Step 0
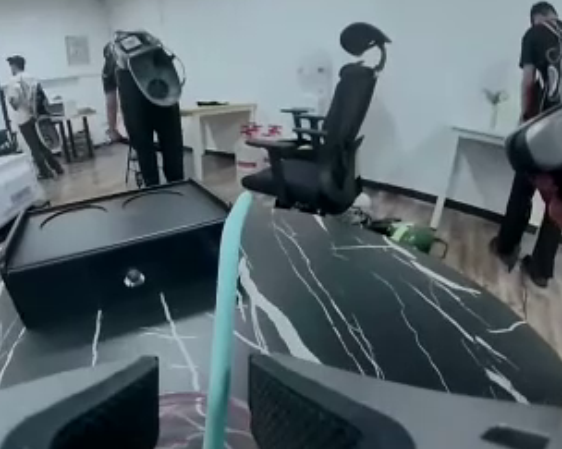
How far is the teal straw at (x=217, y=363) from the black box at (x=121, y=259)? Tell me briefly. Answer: About 18 cm apart.
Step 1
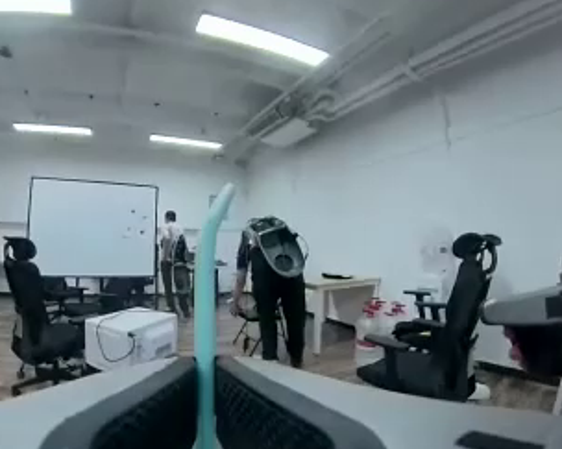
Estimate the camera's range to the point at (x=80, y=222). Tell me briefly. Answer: Somewhere near 206 cm.
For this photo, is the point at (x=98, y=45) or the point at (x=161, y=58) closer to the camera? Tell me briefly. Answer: Going with the point at (x=98, y=45).
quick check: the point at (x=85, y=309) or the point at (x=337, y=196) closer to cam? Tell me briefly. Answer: It's the point at (x=85, y=309).
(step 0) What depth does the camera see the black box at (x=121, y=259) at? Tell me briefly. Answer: Estimated at 23 cm.
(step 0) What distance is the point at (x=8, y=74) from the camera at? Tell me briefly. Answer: It's 271 cm away.
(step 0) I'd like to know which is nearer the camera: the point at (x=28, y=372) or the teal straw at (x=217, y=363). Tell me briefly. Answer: It looks like the teal straw at (x=217, y=363) is nearer.
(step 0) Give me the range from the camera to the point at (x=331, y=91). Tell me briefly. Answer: Somewhere near 262 cm.
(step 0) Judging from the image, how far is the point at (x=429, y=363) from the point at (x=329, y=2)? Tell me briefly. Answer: 312 cm or so.
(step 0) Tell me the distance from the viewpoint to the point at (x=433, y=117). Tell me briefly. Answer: Estimated at 235 cm.
